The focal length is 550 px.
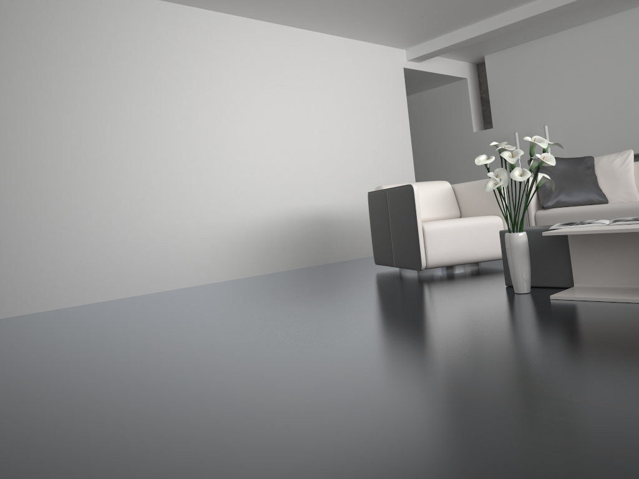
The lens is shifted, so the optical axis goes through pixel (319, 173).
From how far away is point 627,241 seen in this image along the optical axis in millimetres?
2602

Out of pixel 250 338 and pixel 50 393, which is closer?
pixel 50 393

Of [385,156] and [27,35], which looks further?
[385,156]

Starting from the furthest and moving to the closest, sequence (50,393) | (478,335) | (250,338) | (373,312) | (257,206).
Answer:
1. (257,206)
2. (373,312)
3. (250,338)
4. (478,335)
5. (50,393)

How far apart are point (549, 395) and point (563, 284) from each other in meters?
1.68

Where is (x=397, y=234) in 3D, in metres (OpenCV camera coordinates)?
(0.59, 0.45, 4.11)

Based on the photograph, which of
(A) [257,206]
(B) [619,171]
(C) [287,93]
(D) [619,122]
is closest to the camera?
(B) [619,171]

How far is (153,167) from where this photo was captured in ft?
15.0

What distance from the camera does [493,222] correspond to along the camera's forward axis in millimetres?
3989

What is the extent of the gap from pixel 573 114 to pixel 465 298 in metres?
4.75

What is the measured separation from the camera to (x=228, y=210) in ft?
16.4

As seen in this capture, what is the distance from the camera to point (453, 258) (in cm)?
387

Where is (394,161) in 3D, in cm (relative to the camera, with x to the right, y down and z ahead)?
(89, -15, 658)

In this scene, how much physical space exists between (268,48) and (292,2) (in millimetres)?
589

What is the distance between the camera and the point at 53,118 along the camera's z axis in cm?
411

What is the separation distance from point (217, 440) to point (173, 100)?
3.88 m

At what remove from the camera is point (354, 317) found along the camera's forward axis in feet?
8.47

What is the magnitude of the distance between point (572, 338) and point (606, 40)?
5.62 metres

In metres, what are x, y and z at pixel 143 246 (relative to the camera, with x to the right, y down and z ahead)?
(-1.42, 0.59, 4.44)

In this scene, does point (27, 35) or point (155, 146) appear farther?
point (155, 146)

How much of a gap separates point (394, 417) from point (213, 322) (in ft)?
5.52

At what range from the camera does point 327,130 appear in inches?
233

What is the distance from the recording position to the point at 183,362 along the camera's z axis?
2.02 m
